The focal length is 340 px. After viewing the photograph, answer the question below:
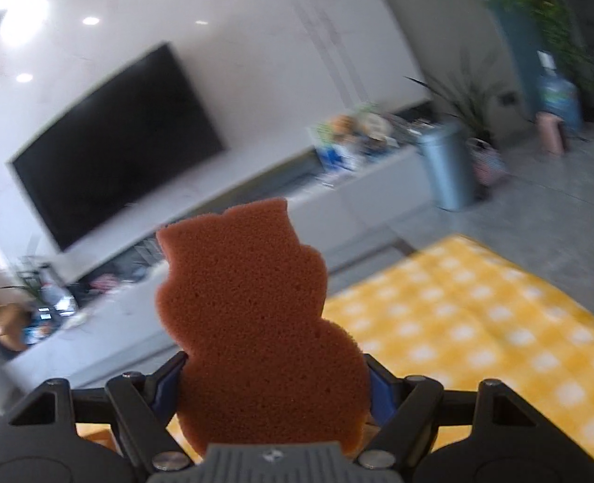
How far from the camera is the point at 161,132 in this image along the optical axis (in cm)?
159.0

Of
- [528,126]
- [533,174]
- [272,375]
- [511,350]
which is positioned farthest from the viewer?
[528,126]

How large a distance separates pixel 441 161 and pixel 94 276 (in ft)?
6.558

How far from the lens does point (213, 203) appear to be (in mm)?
1838

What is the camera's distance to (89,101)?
4.831ft

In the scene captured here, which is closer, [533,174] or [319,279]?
[319,279]

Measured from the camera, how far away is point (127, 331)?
1.742 m

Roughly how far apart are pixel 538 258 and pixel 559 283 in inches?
6.07

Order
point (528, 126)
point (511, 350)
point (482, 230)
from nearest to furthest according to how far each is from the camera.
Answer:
1. point (511, 350)
2. point (482, 230)
3. point (528, 126)

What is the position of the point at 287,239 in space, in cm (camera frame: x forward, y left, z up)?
(11.7, 0.3, 0.1)

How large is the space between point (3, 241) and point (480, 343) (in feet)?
8.194

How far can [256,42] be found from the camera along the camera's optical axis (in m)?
1.594

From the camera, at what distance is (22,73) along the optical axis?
4.629ft

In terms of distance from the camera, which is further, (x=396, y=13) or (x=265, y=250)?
(x=396, y=13)

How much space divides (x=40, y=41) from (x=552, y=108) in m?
3.085

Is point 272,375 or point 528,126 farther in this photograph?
point 528,126

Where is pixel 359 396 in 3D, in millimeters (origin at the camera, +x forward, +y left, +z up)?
(98, -20, -46)

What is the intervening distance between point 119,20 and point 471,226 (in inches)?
79.08

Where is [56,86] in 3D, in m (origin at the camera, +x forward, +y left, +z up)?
(1.491, 1.309, 0.909)

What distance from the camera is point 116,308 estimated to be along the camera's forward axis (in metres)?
1.694

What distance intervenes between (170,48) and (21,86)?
3.226ft

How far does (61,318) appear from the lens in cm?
177.5

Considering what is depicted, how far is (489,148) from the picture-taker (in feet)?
5.115
